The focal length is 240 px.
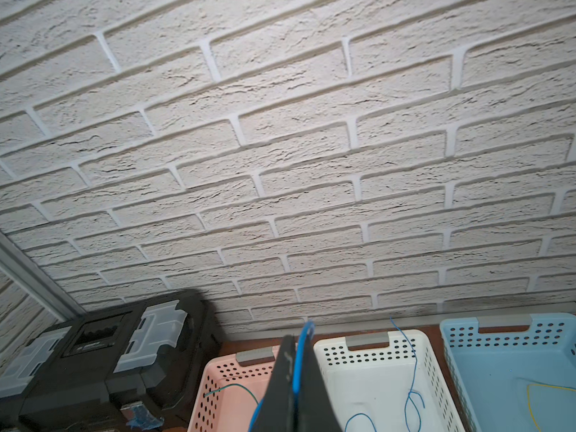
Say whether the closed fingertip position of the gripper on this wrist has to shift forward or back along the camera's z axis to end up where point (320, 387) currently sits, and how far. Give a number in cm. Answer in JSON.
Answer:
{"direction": "back", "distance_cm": 3.0}

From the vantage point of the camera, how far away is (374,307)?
0.556 meters

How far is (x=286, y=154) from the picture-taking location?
0.393 meters

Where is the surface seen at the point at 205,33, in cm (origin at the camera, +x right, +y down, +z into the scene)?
(-10.6, -22.2, 31.7)

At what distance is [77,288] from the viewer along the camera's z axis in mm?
648

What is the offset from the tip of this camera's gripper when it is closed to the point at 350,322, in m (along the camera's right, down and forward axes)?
(0.149, 0.193, 0.491)

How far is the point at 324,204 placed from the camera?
43.4 centimetres

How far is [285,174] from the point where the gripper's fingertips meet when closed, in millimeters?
336

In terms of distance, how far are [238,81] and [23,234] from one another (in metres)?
0.602

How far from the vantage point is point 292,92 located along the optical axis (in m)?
0.342

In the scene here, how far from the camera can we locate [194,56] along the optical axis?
0.333m

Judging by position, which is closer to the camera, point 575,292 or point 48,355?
point 575,292

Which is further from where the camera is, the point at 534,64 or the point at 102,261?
the point at 102,261

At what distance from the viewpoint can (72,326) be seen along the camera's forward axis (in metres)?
0.586

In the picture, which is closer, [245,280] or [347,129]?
[347,129]

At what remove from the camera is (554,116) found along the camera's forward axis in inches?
12.43

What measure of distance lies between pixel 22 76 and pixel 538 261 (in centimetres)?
92.1

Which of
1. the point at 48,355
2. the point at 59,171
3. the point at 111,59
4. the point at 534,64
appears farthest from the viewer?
the point at 48,355

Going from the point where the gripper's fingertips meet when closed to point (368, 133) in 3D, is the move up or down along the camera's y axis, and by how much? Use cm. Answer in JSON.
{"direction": "up", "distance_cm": 16.6}

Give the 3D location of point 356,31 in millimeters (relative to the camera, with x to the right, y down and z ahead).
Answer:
(86, -215, 296)

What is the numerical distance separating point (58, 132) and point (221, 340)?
518 mm

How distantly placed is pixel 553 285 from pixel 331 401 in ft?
2.190

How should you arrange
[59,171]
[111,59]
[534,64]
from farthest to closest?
[59,171] → [111,59] → [534,64]

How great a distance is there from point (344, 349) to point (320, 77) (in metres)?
0.445

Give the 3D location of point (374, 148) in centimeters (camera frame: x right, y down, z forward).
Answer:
(13.5, -9.9, 37.0)

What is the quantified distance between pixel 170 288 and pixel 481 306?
2.354ft

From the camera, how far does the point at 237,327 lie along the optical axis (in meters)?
0.654
